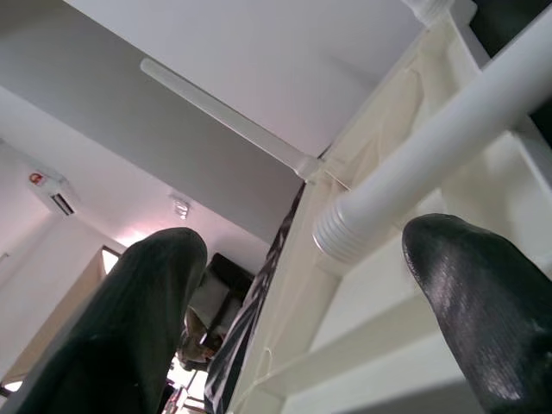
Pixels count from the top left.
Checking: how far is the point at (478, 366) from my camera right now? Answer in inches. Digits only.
2.8
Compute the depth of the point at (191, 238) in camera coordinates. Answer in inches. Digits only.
3.7
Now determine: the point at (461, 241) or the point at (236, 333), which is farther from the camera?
point at (236, 333)
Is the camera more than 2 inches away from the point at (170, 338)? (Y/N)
Y
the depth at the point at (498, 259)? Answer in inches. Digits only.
2.7
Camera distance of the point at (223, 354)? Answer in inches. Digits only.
20.3
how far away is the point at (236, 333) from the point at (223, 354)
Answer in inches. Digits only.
1.4
